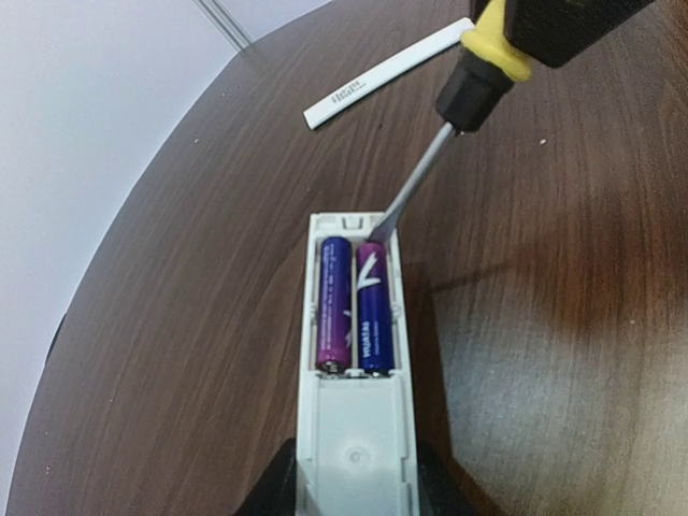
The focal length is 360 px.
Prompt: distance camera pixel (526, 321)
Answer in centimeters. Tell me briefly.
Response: Looks like 10.9cm.

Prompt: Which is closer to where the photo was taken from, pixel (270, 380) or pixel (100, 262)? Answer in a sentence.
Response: Pixel (270, 380) is closest.

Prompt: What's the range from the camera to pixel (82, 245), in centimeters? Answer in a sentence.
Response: That's 43.8cm.

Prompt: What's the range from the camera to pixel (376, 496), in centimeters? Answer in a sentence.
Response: I'd say 7.1cm.

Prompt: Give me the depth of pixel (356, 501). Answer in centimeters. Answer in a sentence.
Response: That's 7.0cm.

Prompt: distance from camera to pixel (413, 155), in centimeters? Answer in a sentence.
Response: I'd say 17.8cm.

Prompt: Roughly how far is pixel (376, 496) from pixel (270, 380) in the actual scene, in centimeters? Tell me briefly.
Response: 9.0cm or so.

